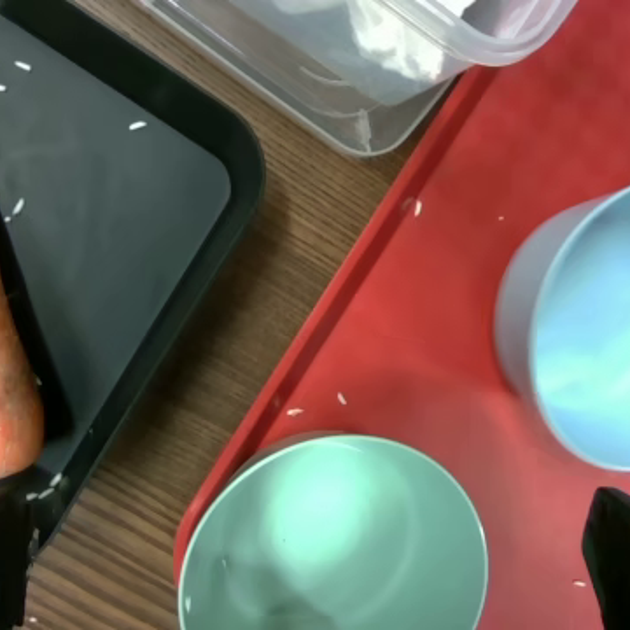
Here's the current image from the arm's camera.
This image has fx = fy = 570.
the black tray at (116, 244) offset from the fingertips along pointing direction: 153 millimetres.
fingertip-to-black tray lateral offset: Left 81 millimetres.
